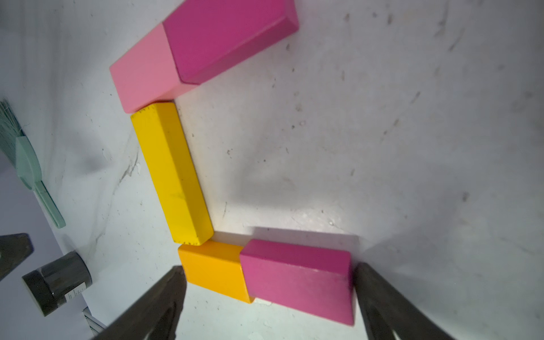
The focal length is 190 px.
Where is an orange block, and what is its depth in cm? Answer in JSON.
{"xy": [214, 272], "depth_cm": 12.8}
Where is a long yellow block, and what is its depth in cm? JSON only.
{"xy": [172, 173], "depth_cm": 12.3}
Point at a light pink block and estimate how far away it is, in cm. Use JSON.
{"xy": [144, 70], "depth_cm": 10.8}
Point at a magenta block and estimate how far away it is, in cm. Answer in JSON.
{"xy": [297, 280], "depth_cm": 9.8}
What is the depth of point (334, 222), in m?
0.097
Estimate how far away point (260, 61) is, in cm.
9.2
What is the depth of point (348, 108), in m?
0.080
